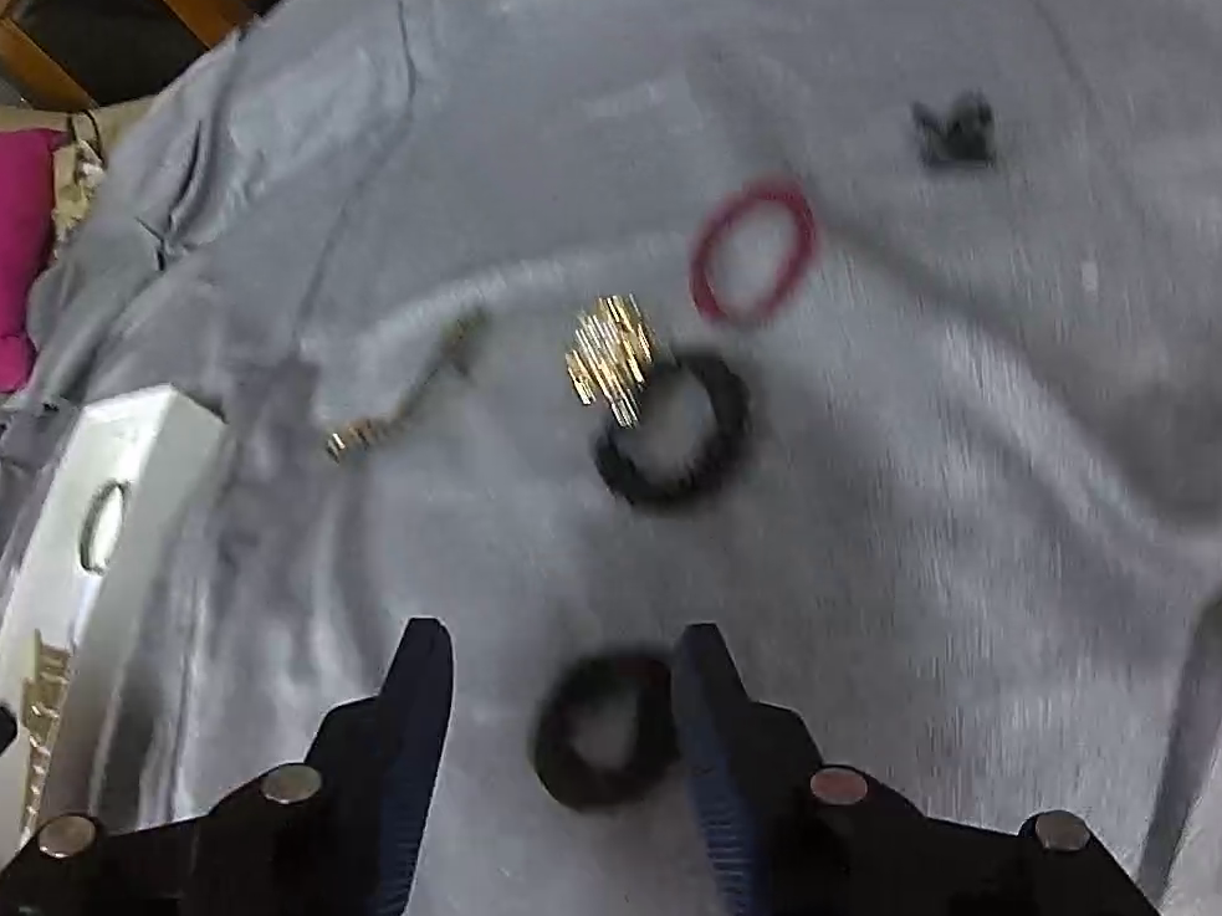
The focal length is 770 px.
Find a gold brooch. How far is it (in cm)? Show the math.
Location: (611, 353)
Edge pixels: (596, 404), (627, 298)
Size in the image = sqrt((627 - 596)^2 + (404 - 298)^2) = 110 px
Physical size ≈ 4.0 cm
Distance from the camera = focal length * physical size / size in the image = 770 * 4.0 / 110 = 28.0 cm
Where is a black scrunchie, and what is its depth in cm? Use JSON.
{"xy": [668, 434], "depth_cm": 24.5}
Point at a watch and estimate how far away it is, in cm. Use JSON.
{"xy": [405, 397], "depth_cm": 33.5}
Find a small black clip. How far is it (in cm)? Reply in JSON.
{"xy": [954, 137], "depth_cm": 22.9}
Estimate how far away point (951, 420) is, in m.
0.187
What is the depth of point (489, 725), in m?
0.227
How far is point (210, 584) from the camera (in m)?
0.334
